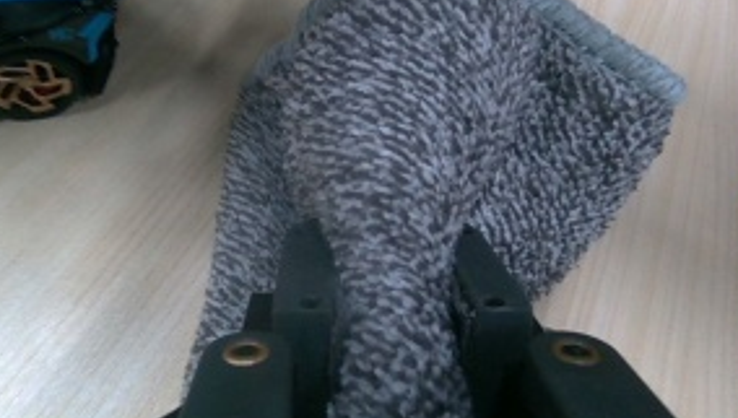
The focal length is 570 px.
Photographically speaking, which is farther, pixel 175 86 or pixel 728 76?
pixel 728 76

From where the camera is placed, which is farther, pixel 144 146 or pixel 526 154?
pixel 144 146

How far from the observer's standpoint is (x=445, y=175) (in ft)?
0.277

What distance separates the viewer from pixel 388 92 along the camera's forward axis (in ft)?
0.293

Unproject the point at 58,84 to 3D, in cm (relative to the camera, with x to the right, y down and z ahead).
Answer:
(-7.1, -2.9, 12.4)

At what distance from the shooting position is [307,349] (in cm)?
6.6

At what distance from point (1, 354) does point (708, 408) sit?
0.177m

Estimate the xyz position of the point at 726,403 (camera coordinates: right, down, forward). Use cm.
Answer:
(10.1, 5.5, 16.5)

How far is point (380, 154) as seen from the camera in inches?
3.29

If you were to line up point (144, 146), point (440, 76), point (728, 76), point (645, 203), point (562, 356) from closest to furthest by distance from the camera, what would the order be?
point (562, 356) → point (440, 76) → point (144, 146) → point (645, 203) → point (728, 76)

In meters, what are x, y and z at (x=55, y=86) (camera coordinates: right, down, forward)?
(-0.072, -0.028, 0.124)

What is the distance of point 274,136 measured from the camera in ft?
0.359

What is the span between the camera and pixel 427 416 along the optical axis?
0.064m

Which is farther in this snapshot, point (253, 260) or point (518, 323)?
point (253, 260)

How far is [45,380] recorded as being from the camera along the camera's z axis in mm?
102

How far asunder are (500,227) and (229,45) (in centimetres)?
10.0

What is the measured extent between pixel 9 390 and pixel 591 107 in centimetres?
11.9

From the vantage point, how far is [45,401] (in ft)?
0.330

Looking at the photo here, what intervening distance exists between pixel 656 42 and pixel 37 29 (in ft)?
0.773

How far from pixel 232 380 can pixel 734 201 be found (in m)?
0.216

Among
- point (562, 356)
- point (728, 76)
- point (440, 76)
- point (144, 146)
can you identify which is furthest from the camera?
point (728, 76)

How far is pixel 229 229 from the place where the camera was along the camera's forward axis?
0.377 feet
